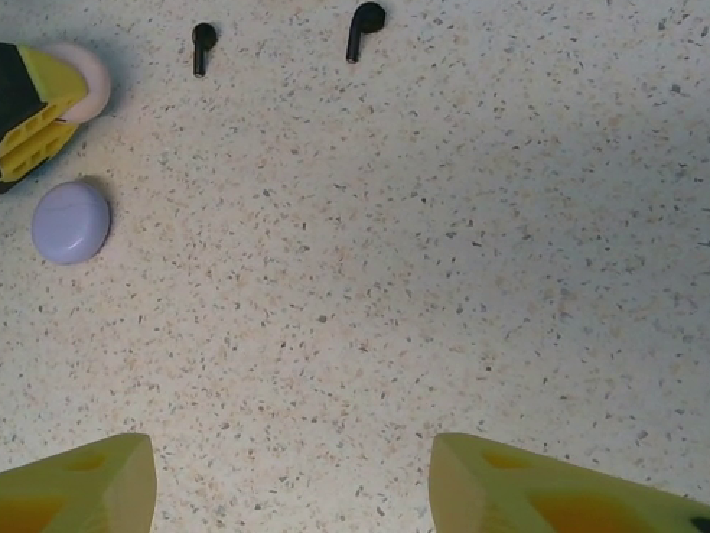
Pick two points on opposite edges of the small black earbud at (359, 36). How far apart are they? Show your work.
Real size ≈ 3.2 cm
Edges: (348, 61), (376, 4)
Size in the image = √((376 − 348)² + (61 − 4)²) = 64 px
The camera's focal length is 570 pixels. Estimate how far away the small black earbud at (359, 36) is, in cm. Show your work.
Distance from the camera = focal length × real size / size in the image = 570 × 3.2 / 64 = 28.5 cm
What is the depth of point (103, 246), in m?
0.330
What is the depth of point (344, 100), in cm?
29.5
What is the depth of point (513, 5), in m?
0.274
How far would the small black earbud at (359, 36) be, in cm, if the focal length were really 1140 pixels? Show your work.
Distance from the camera = focal length × real size / size in the image = 1140 × 3.2 / 64 = 57.0 cm
